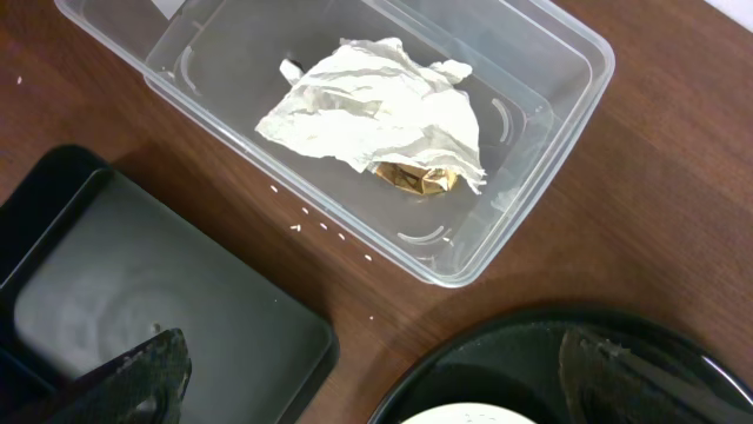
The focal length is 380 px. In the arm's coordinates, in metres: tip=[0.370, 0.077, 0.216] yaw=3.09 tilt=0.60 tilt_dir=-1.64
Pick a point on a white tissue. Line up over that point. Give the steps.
White tissue: pixel (374, 110)
Going straight down, the gripper lands at: (372, 293)
Error right in the image: about 0.000 m
Error up in the image: about 0.139 m
Image right, in the arm's axes = (cos(yaw), sin(yaw)) = (cos(3.09), sin(3.09)) = (-0.999, 0.052)
Image up, in the arm's axes = (-sin(yaw), cos(yaw)) = (-0.052, -0.999)
Move = error right * image right + error up * image up = 0.000 * (-0.999, 0.052) + 0.139 * (-0.052, -0.999) = (-0.007, -0.139) m
Target = tip + move = (0.370, 0.077) + (-0.007, -0.139) = (0.363, -0.062) m
Distance to move = sqrt((-0.007)^2 + (-0.139)^2) = 0.139 m
Lined up already (within 0.02 m)? 0.139 >= 0.02, so no
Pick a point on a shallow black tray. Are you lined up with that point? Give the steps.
Shallow black tray: pixel (492, 366)
Going straight down, the gripper lands at: (372, 293)
Error right in the image: about 0.099 m
Error up in the image: about -0.058 m
Image right, in the arm's axes = (cos(yaw), sin(yaw)) = (cos(3.09), sin(3.09)) = (-0.999, 0.052)
Image up, in the arm's axes = (-sin(yaw), cos(yaw)) = (-0.052, -0.999)
Move = error right * image right + error up * image up = 0.099 * (-0.999, 0.052) + (-0.058) * (-0.052, -0.999) = (-0.096, 0.063) m
Target = tip + move = (0.370, 0.077) + (-0.096, 0.063) = (0.274, 0.140) m
Distance to move = sqrt((-0.096)^2 + 0.063^2) = 0.115 m
Lined up (within 0.02 m)? 0.115 >= 0.02, so no
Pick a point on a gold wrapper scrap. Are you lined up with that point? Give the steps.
Gold wrapper scrap: pixel (421, 181)
Going straight down, the gripper lands at: (372, 293)
Error right in the image: about 0.038 m
Error up in the image: about 0.087 m
Image right, in the arm's axes = (cos(yaw), sin(yaw)) = (cos(3.09), sin(3.09)) = (-0.999, 0.052)
Image up, in the arm's axes = (-sin(yaw), cos(yaw)) = (-0.052, -0.999)
Move = error right * image right + error up * image up = 0.038 * (-0.999, 0.052) + 0.087 * (-0.052, -0.999) = (-0.042, -0.085) m
Target = tip + move = (0.370, 0.077) + (-0.042, -0.085) = (0.328, -0.008) m
Distance to move = sqrt((-0.042)^2 + (-0.085)^2) = 0.095 m
Lined up (within 0.02 m)? 0.095 >= 0.02, so no
